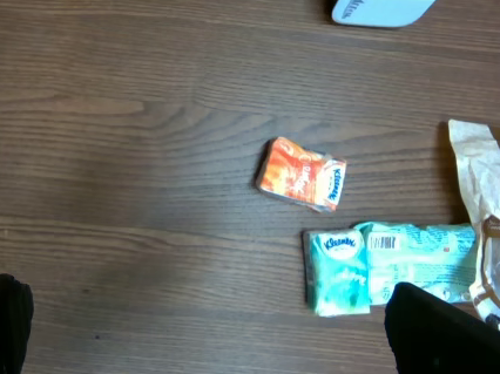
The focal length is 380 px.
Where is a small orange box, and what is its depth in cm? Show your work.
Position in the image: (302, 176)
Opposite edges: (265, 161), (340, 189)
Span in the image = sqrt((340 - 265)**2 + (189 - 161)**2) = 80 px
Physical span ~ 7.3 cm
Distance = focal length * physical span / span in the image = 380 * 7.3 / 80 = 34.7 cm
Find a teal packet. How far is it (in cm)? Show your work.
Position in the image: (333, 249)
Opposite edges: (333, 231), (339, 314)
Span in the image = sqrt((339 - 333)**2 + (314 - 231)**2) = 83 px
Physical span ~ 7.5 cm
Distance = focal length * physical span / span in the image = 380 * 7.5 / 83 = 34.3 cm
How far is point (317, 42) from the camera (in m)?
0.391
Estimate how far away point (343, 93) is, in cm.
38.8
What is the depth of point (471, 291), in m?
0.331
